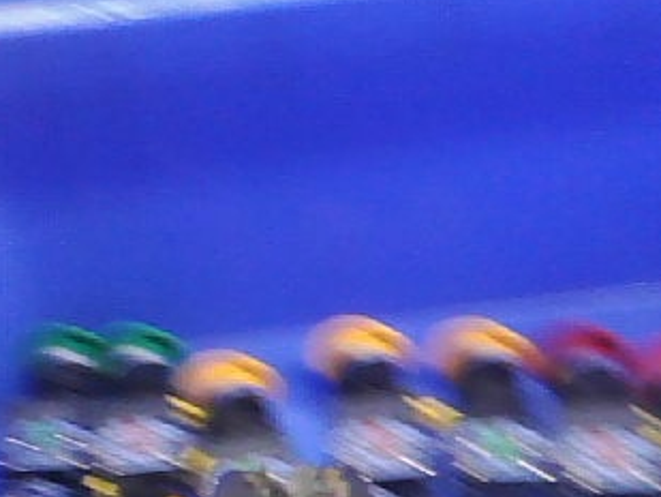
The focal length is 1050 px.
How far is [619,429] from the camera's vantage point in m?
0.39

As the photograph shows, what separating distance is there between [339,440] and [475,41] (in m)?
0.16

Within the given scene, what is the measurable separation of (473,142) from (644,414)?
0.422 ft

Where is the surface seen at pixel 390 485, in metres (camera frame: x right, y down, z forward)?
(0.022, 0.086, 0.378)

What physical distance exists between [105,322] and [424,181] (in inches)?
6.07

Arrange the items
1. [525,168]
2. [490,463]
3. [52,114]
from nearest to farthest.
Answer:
[490,463] < [52,114] < [525,168]

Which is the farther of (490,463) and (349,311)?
(349,311)

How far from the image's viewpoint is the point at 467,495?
1.248ft

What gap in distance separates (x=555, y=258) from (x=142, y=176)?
18.7 cm

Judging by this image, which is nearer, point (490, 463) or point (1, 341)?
point (490, 463)

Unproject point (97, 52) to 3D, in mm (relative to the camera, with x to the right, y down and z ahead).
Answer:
(-89, -75, 402)

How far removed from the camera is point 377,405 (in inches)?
15.91

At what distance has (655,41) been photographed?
427 millimetres

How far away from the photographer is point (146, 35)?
0.40m

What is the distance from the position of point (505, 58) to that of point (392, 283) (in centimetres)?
11.1

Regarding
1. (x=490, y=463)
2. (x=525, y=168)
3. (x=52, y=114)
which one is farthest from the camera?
(x=525, y=168)

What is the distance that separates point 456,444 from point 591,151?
0.14 meters

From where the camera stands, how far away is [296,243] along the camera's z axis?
17.97 inches

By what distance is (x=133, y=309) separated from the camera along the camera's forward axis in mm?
464

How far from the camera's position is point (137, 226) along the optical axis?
1.451ft

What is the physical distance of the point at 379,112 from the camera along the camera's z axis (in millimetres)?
429

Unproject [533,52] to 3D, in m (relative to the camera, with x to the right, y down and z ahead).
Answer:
(0.080, -0.077, 0.423)

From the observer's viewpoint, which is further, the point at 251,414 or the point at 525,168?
the point at 525,168
